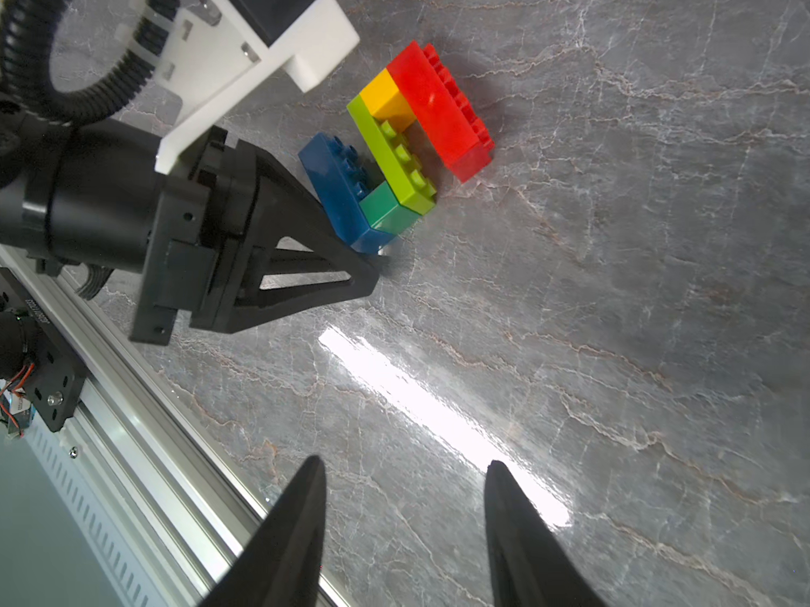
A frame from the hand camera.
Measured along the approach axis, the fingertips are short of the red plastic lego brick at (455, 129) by 12.3 centimetres.
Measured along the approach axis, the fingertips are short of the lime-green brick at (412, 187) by 11.8 centimetres.
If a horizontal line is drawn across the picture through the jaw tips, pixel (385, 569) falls below it.
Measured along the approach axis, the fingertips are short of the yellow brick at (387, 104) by 14.0 centimetres.
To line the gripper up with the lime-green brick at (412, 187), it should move 0.3 centimetres to the right and 4.2 centimetres up.
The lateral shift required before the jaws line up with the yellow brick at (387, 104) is 0.9 centimetres to the left.
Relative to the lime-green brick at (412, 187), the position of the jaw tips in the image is lower.
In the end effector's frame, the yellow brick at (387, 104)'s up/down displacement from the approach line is 7.6 centimetres up.
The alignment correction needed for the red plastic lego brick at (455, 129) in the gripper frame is 2.4 centimetres to the right and 6.7 centimetres up.
